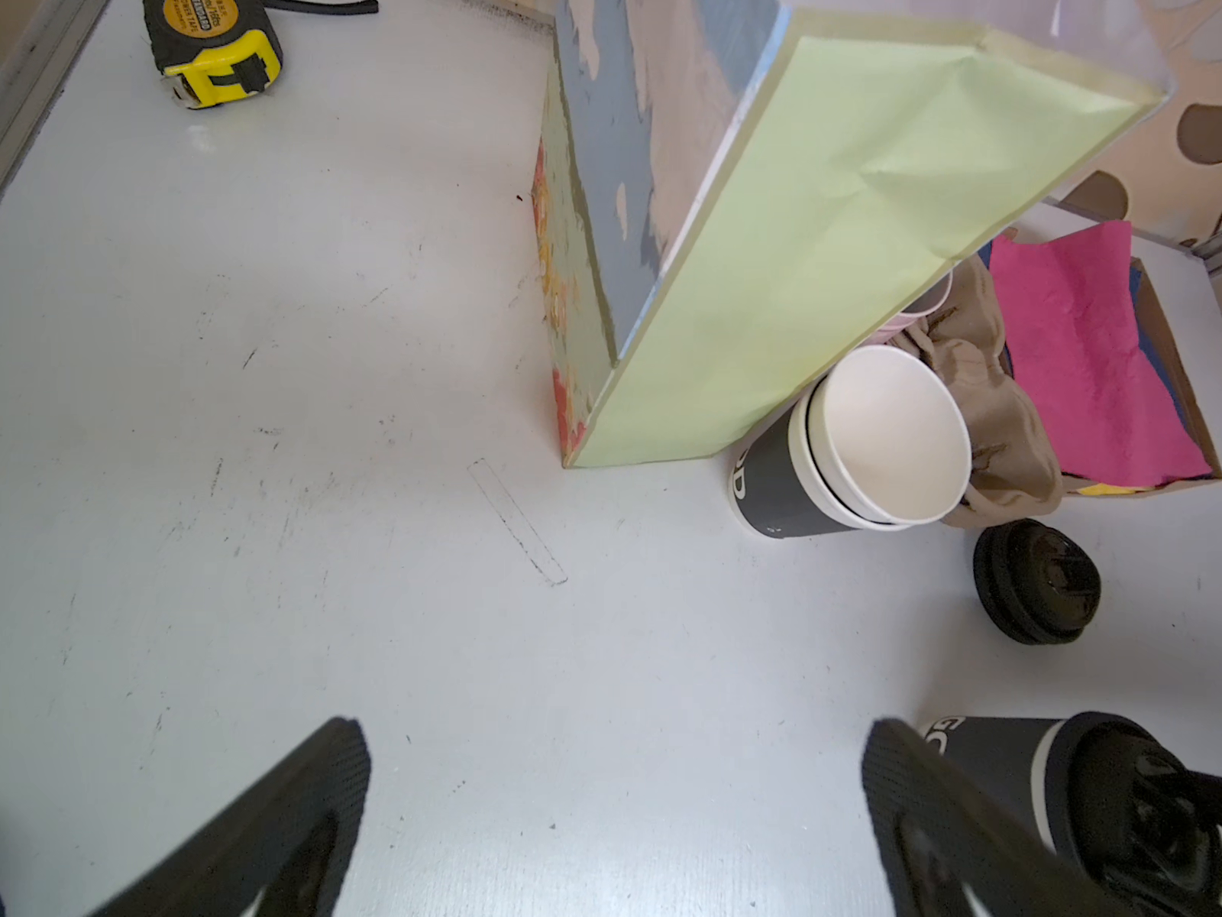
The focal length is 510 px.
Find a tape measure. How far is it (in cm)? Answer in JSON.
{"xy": [215, 43], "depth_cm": 31.8}
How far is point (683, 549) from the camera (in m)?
0.340
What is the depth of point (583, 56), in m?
0.221
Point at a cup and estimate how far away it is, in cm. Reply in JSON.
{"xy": [887, 428], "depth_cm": 26.7}
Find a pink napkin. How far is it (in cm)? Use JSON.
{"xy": [1121, 441], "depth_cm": 40.7}
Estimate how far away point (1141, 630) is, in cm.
42.1
